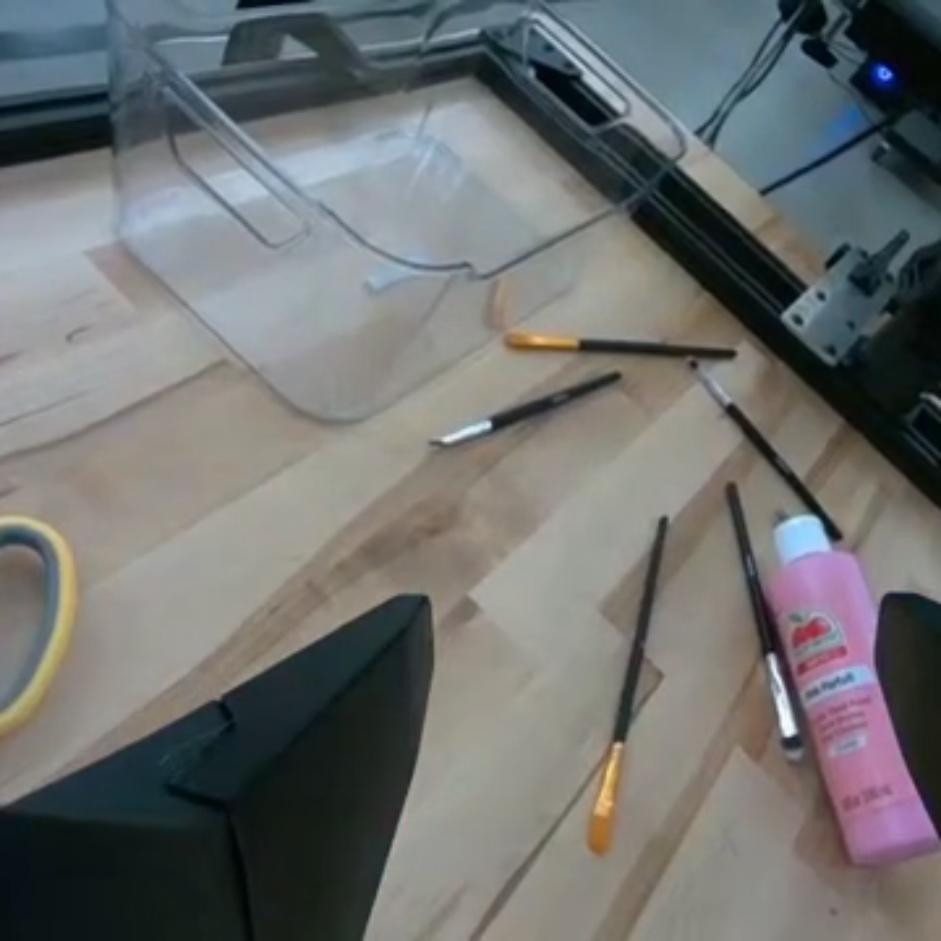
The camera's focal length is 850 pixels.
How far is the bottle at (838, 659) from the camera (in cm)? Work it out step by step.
Actual size ≈ 16.1 cm
Edge pixels: (800, 520), (893, 860)
Size in pixels = √((893 − 800)² + (860 − 520)²) = 352 px
Distance from the camera = focal length × actual size ÷ size in pixels = 850 × 16.1 ÷ 352 = 38.9 cm
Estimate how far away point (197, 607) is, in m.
0.294
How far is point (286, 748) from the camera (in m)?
0.066
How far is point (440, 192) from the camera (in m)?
0.502
